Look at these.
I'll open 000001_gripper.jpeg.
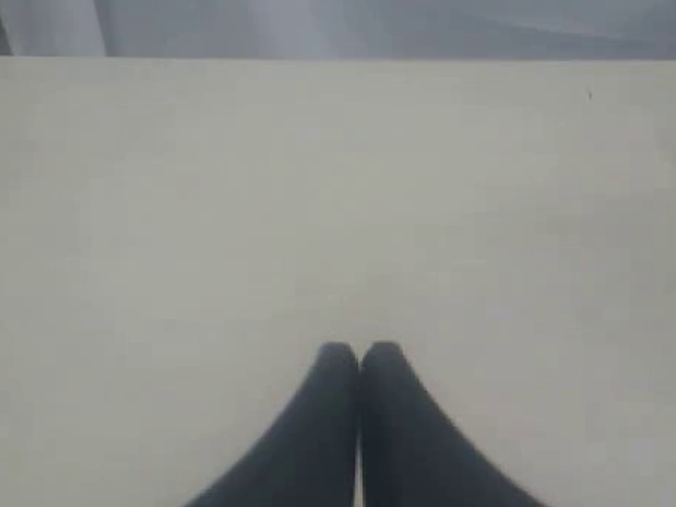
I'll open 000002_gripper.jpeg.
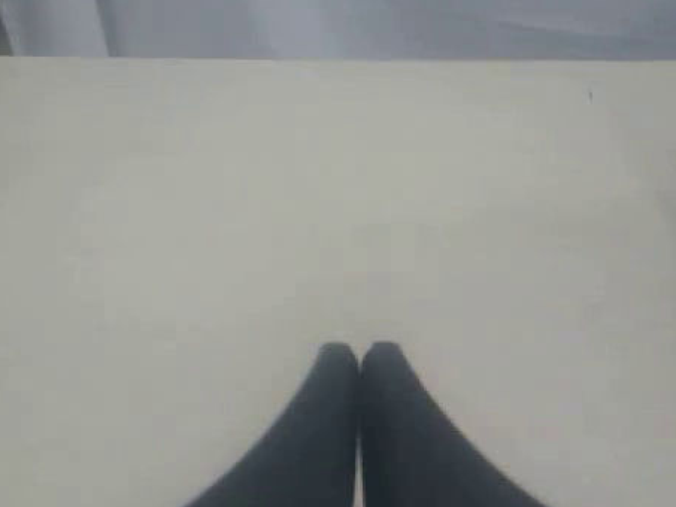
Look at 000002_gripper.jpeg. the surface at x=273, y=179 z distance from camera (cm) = 52.3
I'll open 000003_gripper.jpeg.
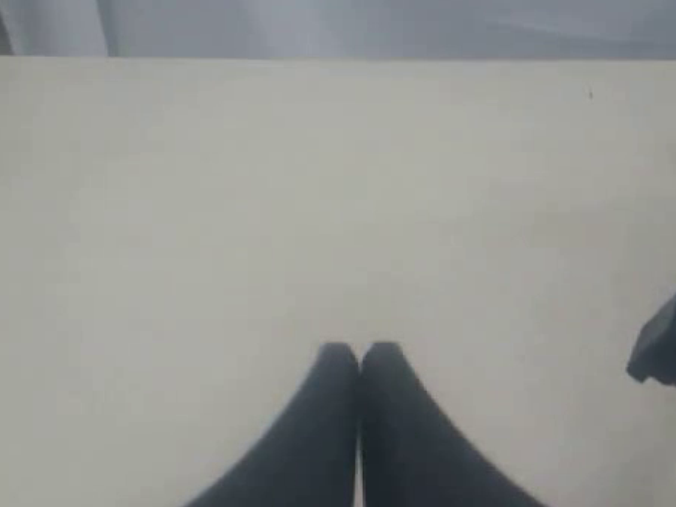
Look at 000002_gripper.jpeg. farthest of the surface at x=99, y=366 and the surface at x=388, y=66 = surface at x=388, y=66
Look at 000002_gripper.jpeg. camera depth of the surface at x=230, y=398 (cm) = 36.2
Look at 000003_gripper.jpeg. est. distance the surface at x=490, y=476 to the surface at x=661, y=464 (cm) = 29.3
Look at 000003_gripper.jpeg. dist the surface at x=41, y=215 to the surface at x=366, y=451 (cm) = 44.9
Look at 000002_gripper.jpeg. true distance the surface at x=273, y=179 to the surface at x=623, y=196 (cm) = 24.4
